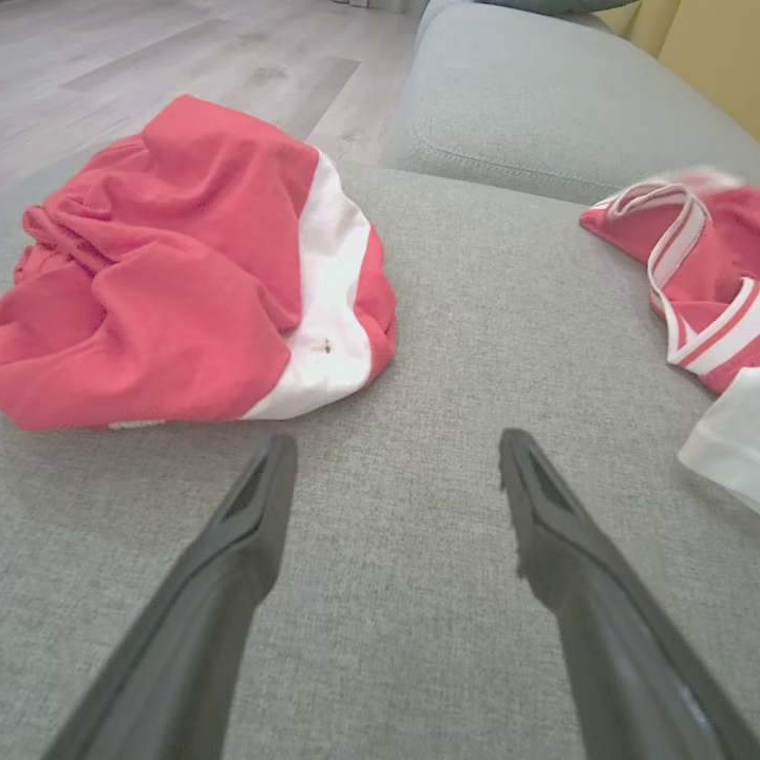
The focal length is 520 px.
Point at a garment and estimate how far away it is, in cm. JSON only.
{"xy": [195, 307], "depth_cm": 16.9}
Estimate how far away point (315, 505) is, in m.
0.175
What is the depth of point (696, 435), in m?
0.192
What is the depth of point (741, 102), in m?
0.913
